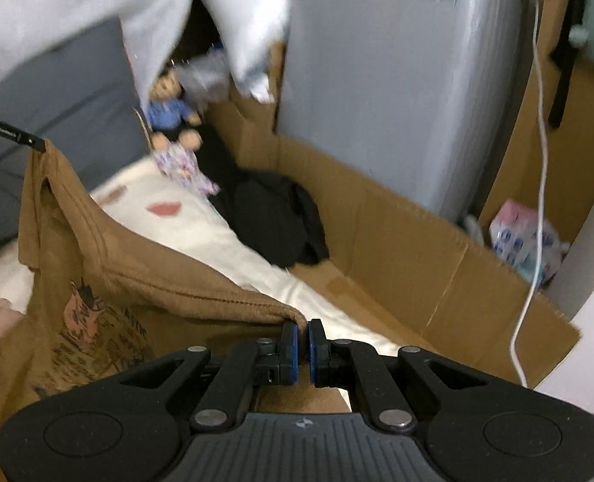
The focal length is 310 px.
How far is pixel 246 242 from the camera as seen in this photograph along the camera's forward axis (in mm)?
683

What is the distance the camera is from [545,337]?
0.338m

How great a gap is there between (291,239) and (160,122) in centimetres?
54.9

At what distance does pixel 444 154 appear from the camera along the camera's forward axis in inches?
19.74

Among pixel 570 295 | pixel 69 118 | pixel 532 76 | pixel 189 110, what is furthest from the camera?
pixel 189 110

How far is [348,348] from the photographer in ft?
0.310

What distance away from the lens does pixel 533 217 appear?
0.576 metres

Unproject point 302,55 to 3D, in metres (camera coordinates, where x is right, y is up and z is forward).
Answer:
(0.009, 0.429, 0.636)

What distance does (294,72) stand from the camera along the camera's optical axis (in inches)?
26.58

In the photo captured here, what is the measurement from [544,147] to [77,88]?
107.0 centimetres

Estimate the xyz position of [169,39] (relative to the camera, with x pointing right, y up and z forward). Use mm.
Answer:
(-358, 560, 691)

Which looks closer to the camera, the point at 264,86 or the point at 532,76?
the point at 532,76

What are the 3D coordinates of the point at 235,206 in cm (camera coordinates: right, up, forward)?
(-13.7, 7.7, 69.3)

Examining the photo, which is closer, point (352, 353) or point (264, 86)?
point (352, 353)

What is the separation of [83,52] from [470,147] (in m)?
0.935

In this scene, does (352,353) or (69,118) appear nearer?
(352,353)

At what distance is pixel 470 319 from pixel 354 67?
0.516 metres

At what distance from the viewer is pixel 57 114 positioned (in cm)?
54.7

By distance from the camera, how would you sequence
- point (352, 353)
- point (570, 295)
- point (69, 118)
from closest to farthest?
point (352, 353) < point (570, 295) < point (69, 118)

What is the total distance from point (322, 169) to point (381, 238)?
20.2cm

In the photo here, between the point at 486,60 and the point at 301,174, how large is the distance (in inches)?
18.64

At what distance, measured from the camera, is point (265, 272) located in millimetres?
618

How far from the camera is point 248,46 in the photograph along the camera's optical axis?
2.109 feet
